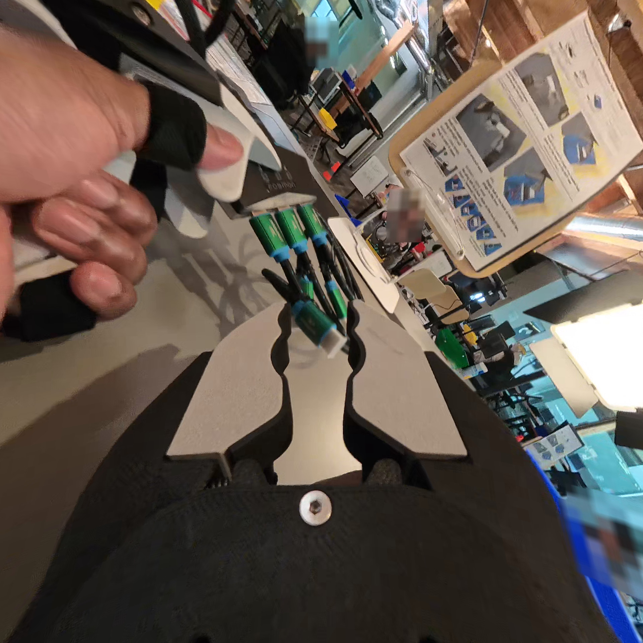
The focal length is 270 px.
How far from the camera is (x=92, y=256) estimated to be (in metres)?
0.104

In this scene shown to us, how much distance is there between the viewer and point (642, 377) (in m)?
0.497

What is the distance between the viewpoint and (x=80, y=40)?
0.338ft

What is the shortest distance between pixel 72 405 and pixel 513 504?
172 mm

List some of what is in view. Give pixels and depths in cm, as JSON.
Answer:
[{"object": "hub", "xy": [271, 184], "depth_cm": 18.4}, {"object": "white stand", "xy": [365, 257], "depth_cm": 57.1}, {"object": "pale table", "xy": [104, 365], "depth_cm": 14.4}, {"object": "printed sheet", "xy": [515, 146], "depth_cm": 49.4}]

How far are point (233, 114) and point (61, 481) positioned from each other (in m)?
0.188

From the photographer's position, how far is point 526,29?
3.762 metres

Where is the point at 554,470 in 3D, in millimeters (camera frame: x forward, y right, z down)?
(4215, 3640, 2326)

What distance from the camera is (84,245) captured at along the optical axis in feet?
0.328

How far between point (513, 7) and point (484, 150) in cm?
563.6

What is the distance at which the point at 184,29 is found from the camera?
46.3cm

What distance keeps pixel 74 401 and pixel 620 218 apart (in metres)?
4.735

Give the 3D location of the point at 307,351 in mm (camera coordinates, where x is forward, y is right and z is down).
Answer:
(282, -15, 32)

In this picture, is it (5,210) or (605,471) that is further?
(605,471)

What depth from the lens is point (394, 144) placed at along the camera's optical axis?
1.751ft

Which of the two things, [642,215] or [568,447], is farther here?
[642,215]

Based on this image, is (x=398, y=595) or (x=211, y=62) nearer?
(x=398, y=595)

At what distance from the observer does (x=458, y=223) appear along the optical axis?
0.544 meters
